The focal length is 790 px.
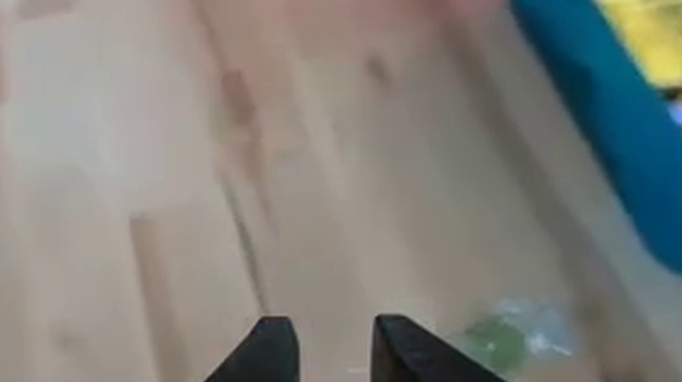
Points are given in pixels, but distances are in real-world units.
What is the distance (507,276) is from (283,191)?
0.10 meters

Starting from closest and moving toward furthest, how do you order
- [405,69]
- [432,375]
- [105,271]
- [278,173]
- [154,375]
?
[432,375] < [154,375] < [105,271] < [278,173] < [405,69]

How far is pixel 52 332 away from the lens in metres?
0.31

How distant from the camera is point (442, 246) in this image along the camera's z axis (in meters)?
0.33

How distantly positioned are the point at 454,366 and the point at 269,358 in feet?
0.07

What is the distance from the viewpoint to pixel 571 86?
1.152 feet

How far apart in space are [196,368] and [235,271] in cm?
4.3

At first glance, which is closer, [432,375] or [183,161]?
[432,375]

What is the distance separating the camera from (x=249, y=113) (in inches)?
14.29

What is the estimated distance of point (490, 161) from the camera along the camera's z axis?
351 mm

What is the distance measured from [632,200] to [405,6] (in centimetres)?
14.5

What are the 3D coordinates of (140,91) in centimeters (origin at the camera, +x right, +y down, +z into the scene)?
(-9.4, -4.7, 36.9)

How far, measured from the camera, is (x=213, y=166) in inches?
13.70

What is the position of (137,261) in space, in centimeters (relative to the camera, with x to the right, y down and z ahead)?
(-8.4, 2.9, 32.4)

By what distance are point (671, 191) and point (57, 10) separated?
294mm

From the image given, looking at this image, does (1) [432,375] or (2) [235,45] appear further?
(2) [235,45]

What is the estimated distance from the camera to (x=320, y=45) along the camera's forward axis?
15.12 inches

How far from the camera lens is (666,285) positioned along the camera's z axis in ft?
1.05

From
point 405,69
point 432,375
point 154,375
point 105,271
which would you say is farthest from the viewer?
point 405,69

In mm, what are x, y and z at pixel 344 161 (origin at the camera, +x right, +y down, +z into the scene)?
(1, -13, 350)

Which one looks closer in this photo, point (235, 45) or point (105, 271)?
point (105, 271)

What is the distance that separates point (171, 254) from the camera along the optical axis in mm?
325

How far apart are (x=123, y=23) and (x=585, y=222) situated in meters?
0.24
